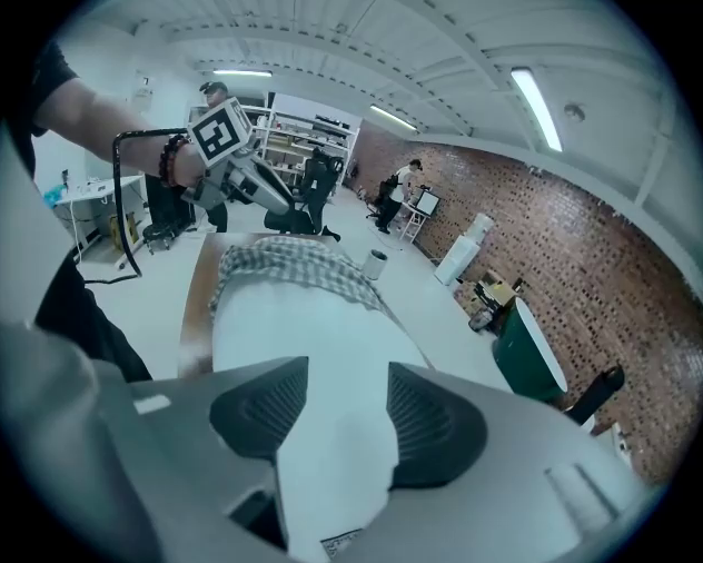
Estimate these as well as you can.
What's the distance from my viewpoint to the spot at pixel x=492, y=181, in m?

About 2.149m.

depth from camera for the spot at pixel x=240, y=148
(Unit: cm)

About 15.3cm.

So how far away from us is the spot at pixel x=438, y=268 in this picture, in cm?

About 271.9cm.

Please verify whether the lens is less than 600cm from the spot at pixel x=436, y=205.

Yes.

